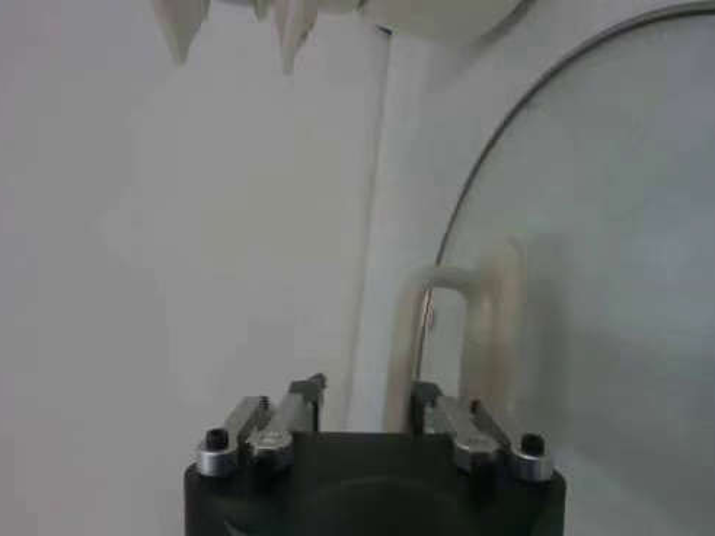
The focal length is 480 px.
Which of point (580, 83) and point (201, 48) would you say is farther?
point (201, 48)

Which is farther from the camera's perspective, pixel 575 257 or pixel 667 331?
pixel 575 257

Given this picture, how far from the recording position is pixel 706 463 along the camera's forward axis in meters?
0.145

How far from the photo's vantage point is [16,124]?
0.498m

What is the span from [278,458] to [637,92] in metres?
0.187

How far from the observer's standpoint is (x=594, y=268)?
0.199 m

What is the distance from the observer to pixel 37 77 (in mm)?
501

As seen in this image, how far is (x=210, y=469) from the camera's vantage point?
142mm

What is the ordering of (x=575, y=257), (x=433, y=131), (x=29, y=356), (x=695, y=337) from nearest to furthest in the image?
1. (x=695, y=337)
2. (x=575, y=257)
3. (x=433, y=131)
4. (x=29, y=356)

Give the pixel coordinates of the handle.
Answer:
(473,315)

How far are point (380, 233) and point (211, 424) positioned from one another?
282mm

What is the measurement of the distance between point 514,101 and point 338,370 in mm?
370

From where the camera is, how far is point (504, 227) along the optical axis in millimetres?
270

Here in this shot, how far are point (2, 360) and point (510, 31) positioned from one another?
1.859ft

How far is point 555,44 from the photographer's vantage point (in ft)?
0.775

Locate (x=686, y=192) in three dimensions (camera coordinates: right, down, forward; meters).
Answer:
(0.109, -0.025, 0.161)

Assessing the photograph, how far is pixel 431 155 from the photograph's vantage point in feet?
1.266

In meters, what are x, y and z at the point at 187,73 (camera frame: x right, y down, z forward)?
(-0.190, -0.216, 0.525)
